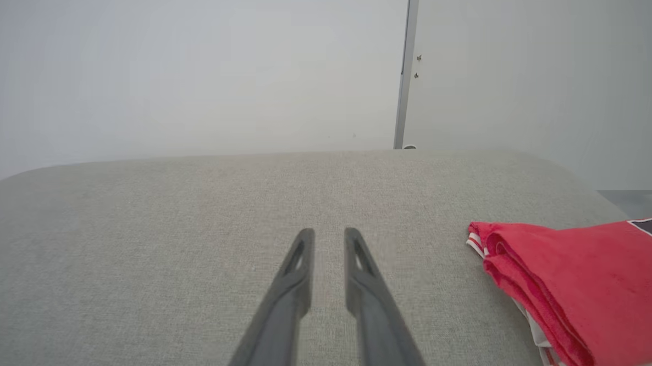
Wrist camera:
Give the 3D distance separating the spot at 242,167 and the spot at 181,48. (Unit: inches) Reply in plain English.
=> A straight line from the spot at 242,167 to the spot at 181,48 would be 14.0 in long.
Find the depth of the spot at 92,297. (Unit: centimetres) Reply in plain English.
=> The depth of the spot at 92,297 is 24.8 cm.
